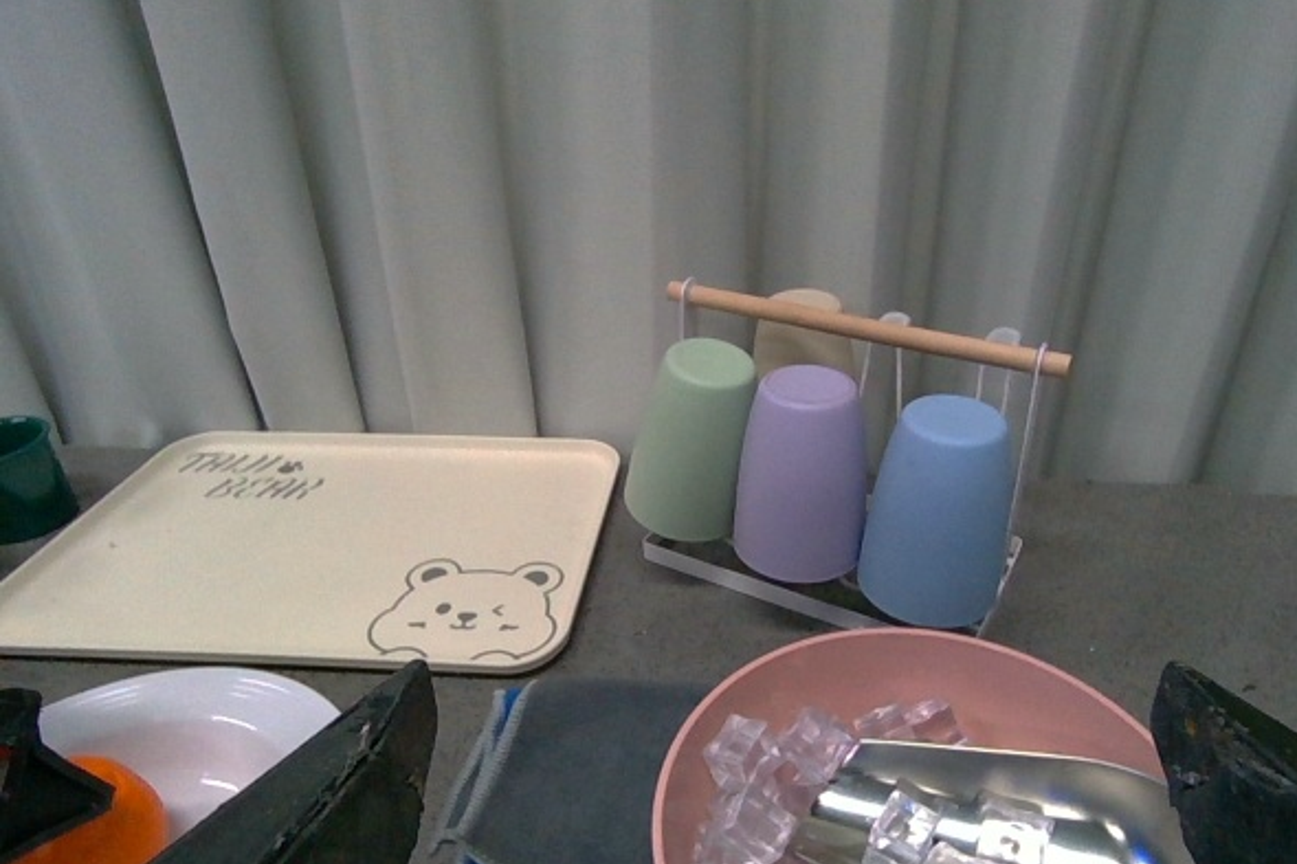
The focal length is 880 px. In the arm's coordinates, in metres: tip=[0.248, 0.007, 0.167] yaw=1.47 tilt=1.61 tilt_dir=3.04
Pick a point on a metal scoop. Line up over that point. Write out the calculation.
Metal scoop: pixel (1115, 823)
Where the gripper would land: below the image
Gap right in the image ≈ 0.132 m
Gap up in the image ≈ 0.138 m
Image right, in the arm's axes = (cos(yaw), sin(yaw)) = (cos(1.47), sin(1.47)) = (0.101, 0.995)
Image up, in the arm's axes = (-sin(yaw), cos(yaw)) = (-0.995, 0.101)
Move = gap right * image right + gap up * image up = 0.132 * (0.101, 0.995) + 0.138 * (-0.995, 0.101) = (-0.124, 0.145) m
New position = tip + move = (0.248, 0.007) + (-0.124, 0.145) = (0.124, 0.152) m
Length of the move = sqrt((-0.124)^2 + 0.145^2) = 0.191 m
Lined up already (within 0.02 m)? 0.191 >= 0.02, so no
